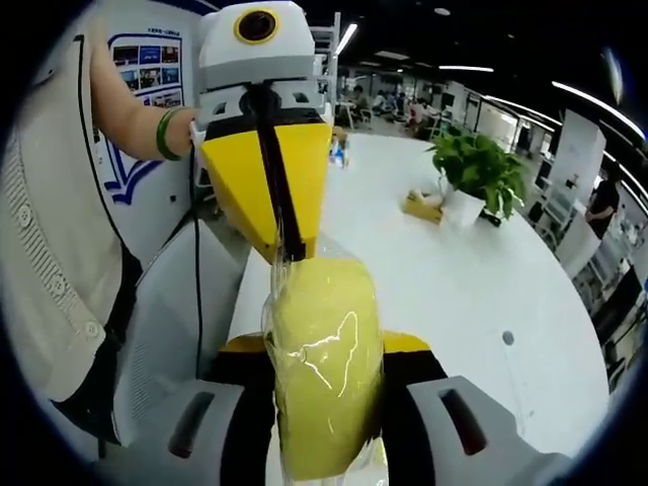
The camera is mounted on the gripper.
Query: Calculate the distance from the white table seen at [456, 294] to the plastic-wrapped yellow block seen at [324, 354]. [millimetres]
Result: That's roughly 486 mm.
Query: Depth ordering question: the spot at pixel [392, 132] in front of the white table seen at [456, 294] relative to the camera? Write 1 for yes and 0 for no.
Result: 0
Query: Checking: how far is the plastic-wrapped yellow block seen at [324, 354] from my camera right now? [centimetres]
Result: I'd estimate 6.1 cm.
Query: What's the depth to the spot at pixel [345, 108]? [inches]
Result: Close to 175.4 in.
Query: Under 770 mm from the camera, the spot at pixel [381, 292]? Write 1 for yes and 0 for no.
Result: 1
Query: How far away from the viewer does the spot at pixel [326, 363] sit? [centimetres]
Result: Close to 6.0 cm.
